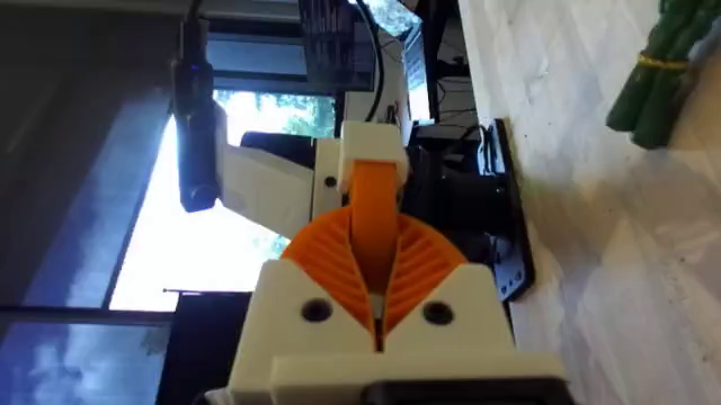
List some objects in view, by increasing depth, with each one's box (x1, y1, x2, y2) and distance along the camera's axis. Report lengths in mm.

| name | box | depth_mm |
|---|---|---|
| green bundle | [606, 0, 721, 148] | 211 |
| computer monitor | [299, 0, 375, 93] | 1954 |
| window | [0, 318, 168, 405] | 2142 |
| window | [110, 90, 335, 310] | 2394 |
| window | [207, 37, 306, 75] | 3067 |

